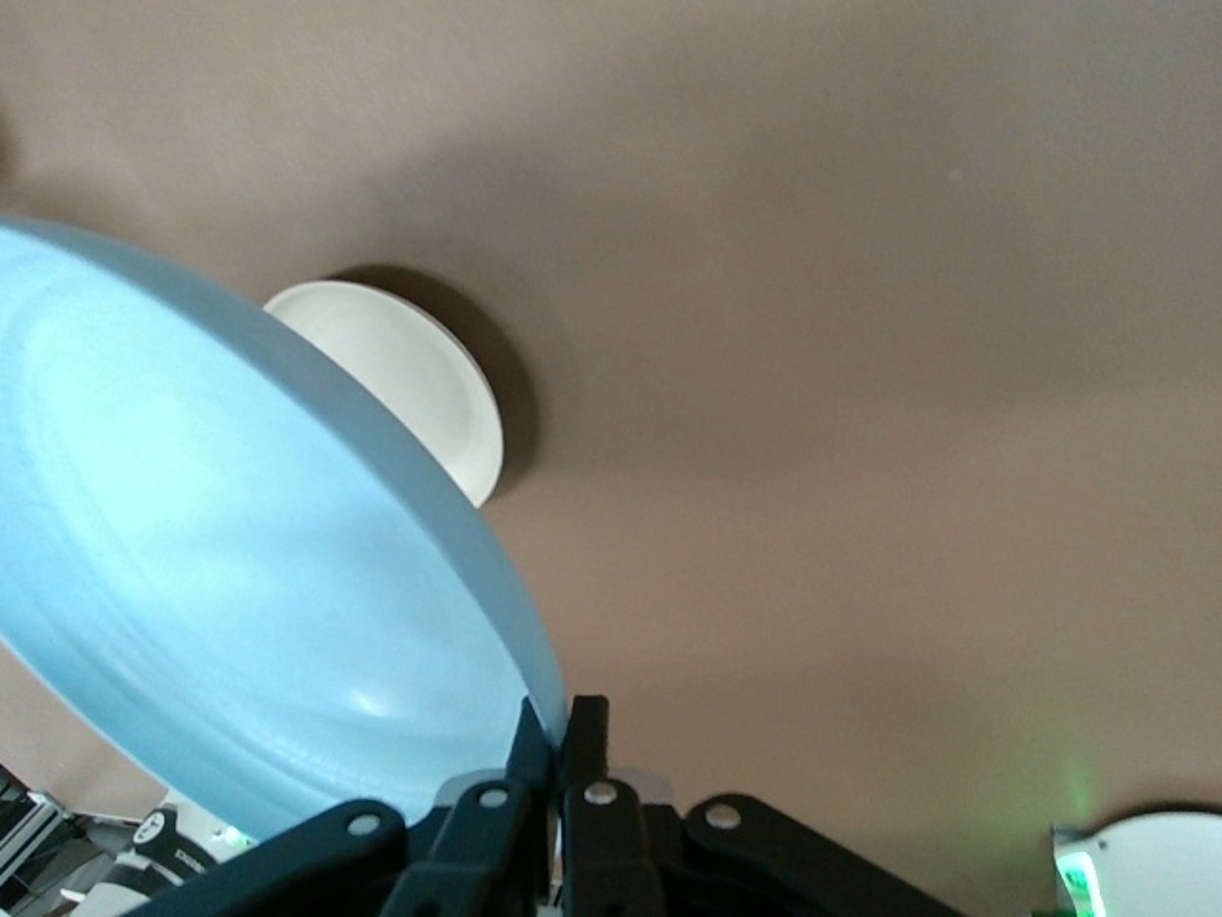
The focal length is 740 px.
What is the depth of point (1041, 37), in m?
0.318
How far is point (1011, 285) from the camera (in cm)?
37.7
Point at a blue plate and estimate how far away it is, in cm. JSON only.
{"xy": [251, 595], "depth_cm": 18.0}
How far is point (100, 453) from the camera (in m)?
0.163
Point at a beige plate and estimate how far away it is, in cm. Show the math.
Pixel: (403, 383)
Endpoints: (316, 281), (503, 456)
Apparent span = sqrt((503 - 316)^2 + (456 - 281)^2) = 256 px
Actual span ≈ 16.7 cm
Depth = focal length * actual span / apparent span = 740 * 16.7 / 256 = 48.3 cm
